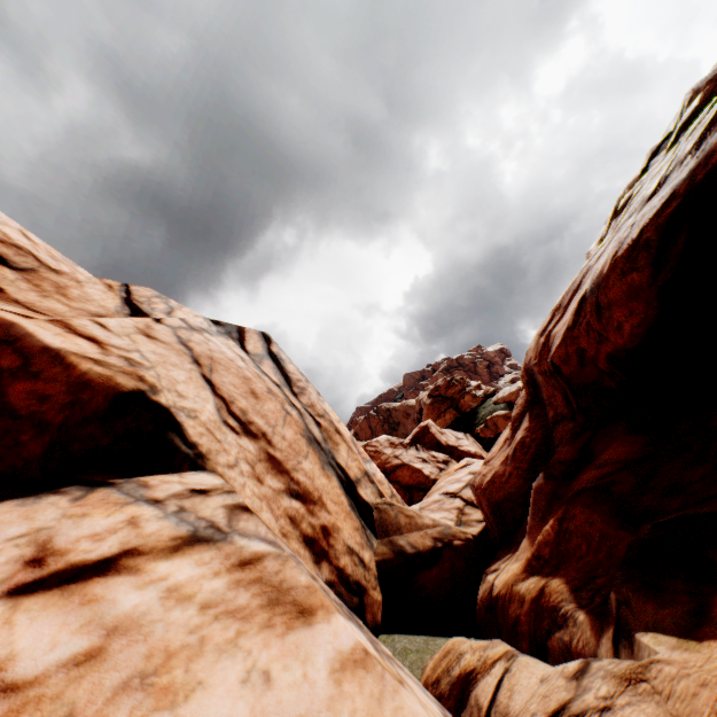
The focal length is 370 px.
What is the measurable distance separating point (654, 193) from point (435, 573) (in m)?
11.5

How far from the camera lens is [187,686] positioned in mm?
3298

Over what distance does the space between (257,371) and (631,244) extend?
11.4 meters

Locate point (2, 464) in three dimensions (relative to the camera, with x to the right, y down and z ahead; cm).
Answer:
(-561, 168, 582)

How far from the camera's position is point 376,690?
349cm

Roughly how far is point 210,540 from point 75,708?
7.34 feet

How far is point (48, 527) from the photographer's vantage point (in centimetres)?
488

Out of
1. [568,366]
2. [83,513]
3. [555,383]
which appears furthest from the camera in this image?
[555,383]

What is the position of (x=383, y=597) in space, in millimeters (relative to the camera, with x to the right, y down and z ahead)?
(766, 7256, 11058)

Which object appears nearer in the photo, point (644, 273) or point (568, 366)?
point (644, 273)

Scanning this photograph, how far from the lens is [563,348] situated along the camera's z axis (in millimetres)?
7855

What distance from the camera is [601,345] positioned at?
272 inches

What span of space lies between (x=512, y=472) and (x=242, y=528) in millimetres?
8982

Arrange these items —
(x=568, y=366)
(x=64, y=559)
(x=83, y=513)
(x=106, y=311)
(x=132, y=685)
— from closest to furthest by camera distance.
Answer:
(x=132, y=685) → (x=64, y=559) → (x=83, y=513) → (x=568, y=366) → (x=106, y=311)

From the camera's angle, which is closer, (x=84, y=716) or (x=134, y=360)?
(x=84, y=716)

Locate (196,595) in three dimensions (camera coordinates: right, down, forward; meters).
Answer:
(-1.88, 2.77, 4.26)

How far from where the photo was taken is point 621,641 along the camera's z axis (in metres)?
4.21

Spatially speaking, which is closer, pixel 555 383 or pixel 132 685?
pixel 132 685

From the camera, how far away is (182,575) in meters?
4.52

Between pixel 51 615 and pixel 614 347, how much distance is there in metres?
8.74

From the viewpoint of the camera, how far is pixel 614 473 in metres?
6.68

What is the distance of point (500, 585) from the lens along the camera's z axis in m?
8.17

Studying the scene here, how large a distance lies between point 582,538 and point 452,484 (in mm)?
14204
